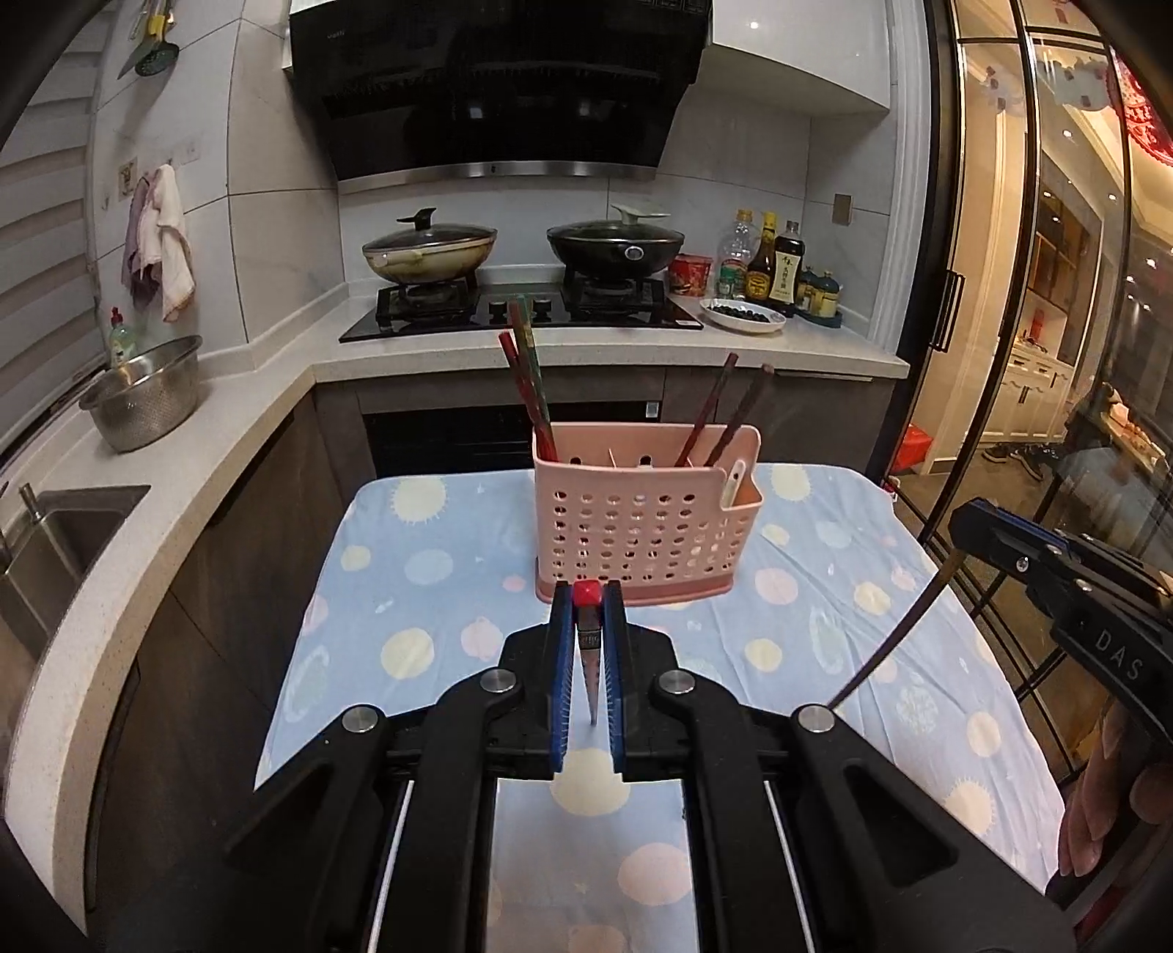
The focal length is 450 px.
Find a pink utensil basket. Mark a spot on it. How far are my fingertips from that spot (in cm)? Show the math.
Where the fingertips would meet: at (586, 593), depth ≈ 13.1 cm
Pink utensil basket: at (646, 513), depth ≈ 33.3 cm
Forward = object depth - fingertip depth = 33.3 - 13.1 = 20.2 cm
Right of the fingertips ≈ 4.4 cm
Down from the fingertips ≈ -0.7 cm
Straight-line distance = √(forward² + right² + down²) = √(20.2² + 4.4² + (-0.7)²) = 20.7 cm
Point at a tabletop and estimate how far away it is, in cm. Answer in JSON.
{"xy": [440, 586], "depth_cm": 39.2}
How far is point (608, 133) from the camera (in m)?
0.919
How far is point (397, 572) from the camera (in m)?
0.399
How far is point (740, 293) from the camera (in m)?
1.211
